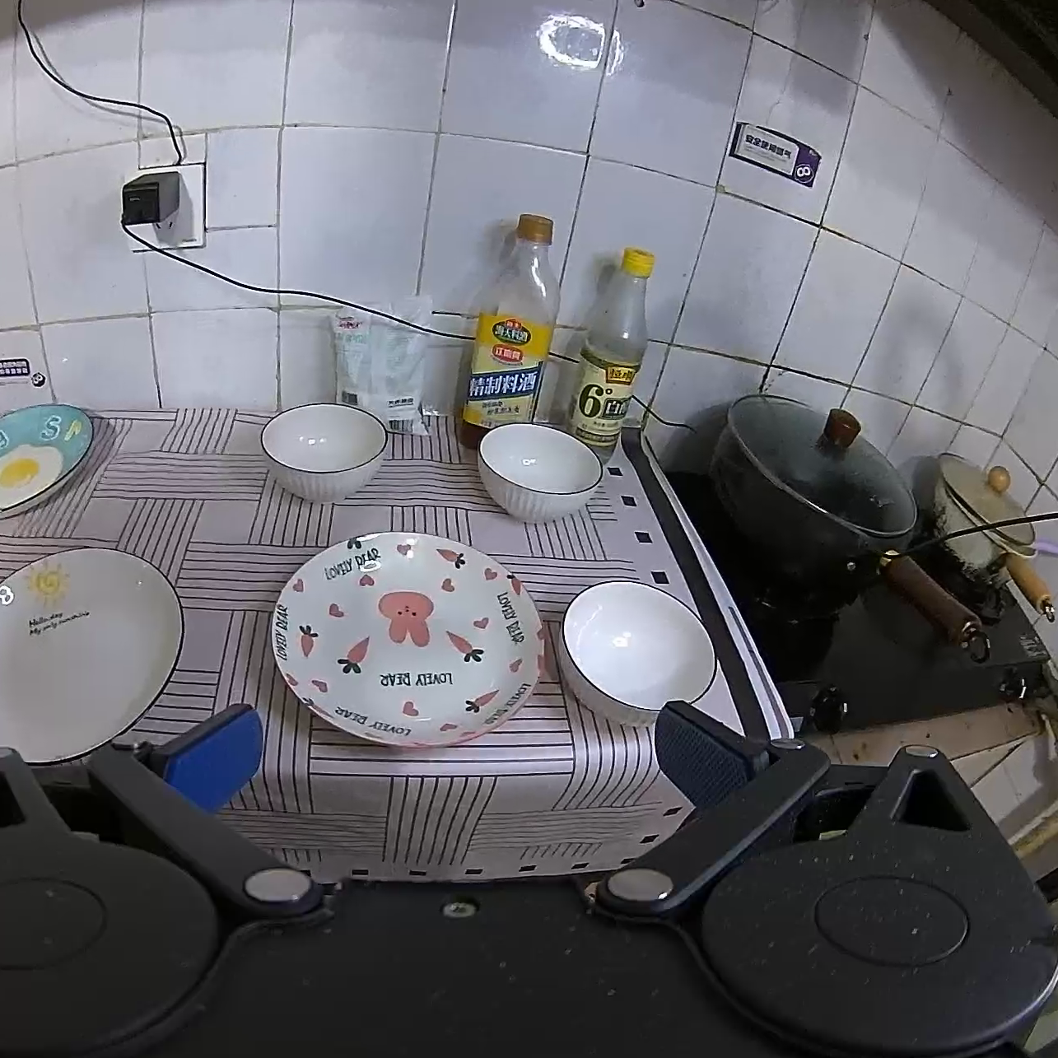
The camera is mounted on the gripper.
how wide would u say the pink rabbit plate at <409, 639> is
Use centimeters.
20.0 cm
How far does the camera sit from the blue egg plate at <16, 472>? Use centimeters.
55.2 cm
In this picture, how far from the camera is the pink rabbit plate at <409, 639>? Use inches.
18.6 in
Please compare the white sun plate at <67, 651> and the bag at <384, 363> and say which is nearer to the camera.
the white sun plate
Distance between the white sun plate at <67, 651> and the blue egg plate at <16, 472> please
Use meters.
0.287 m
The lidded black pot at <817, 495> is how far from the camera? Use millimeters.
564 mm
